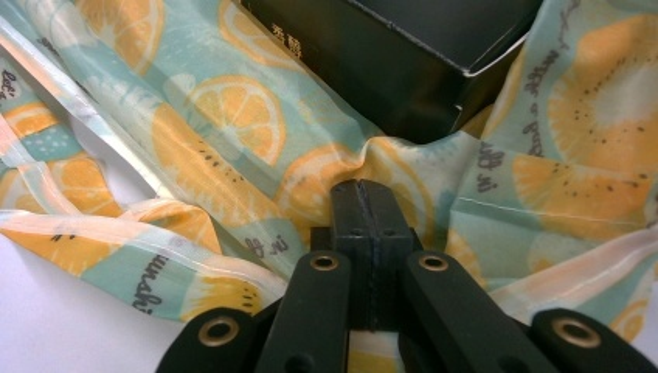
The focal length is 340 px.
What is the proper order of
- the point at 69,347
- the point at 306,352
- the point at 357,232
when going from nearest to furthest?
the point at 306,352
the point at 357,232
the point at 69,347

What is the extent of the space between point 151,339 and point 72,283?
0.036 meters

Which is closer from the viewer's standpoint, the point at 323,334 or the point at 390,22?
the point at 323,334

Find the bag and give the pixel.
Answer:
(233, 132)

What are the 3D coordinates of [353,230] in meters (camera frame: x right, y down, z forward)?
(0.006, 0.010, 0.076)

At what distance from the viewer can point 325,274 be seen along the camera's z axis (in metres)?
0.065

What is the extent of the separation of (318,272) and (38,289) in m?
0.107

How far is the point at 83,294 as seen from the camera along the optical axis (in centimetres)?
11.1

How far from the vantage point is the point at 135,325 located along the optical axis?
0.107 m

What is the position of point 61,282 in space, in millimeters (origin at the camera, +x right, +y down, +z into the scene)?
(-90, 32, 113)

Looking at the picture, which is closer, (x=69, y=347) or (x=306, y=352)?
(x=306, y=352)

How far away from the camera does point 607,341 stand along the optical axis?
0.171ft

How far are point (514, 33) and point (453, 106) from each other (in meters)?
0.023

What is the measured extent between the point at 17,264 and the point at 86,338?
0.126 feet

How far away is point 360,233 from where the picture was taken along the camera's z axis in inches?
2.96

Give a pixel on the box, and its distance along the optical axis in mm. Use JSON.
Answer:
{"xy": [404, 53], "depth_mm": 87}

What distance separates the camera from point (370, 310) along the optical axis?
7.6cm

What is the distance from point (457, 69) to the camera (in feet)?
0.261

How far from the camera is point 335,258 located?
69mm
